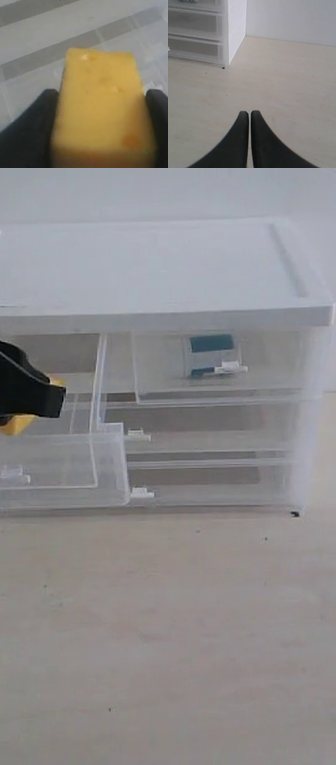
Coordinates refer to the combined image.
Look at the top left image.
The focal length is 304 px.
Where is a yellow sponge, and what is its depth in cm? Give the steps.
Location: (102, 136)
Opposite edges: (54, 126), (151, 126)
Size in the image = 151 − 54 = 97 px
Real size ≈ 3.1 cm
Depth = focal length × real size ÷ size in the image = 304 × 3.1 ÷ 97 = 9.7 cm
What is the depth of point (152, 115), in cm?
10.0
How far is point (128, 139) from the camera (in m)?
0.095
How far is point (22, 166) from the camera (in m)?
0.069
